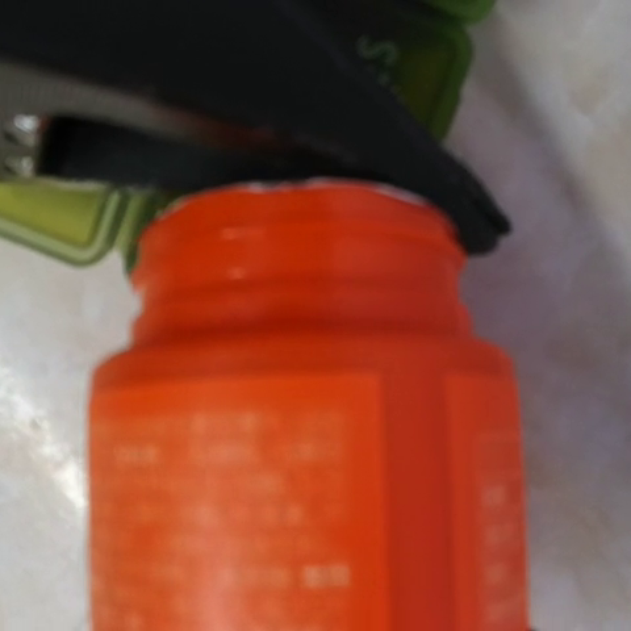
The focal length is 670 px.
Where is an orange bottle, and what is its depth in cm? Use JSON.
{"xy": [308, 469], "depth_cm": 5.5}
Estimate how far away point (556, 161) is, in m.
0.124
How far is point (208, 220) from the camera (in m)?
0.067
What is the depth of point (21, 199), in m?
0.105
